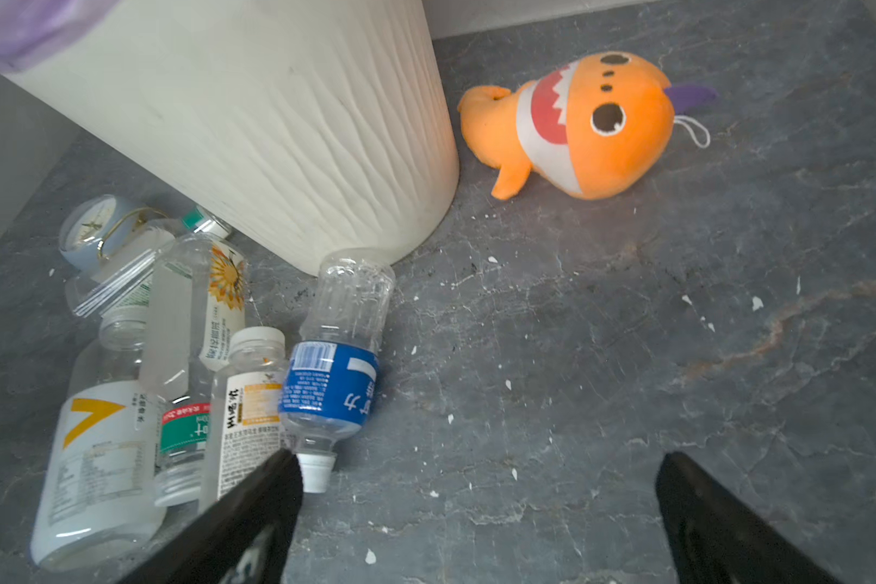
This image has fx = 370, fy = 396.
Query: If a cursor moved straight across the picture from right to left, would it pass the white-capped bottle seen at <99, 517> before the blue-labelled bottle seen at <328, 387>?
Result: No.
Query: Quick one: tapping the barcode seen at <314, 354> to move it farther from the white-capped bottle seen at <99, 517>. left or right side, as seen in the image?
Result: Left.
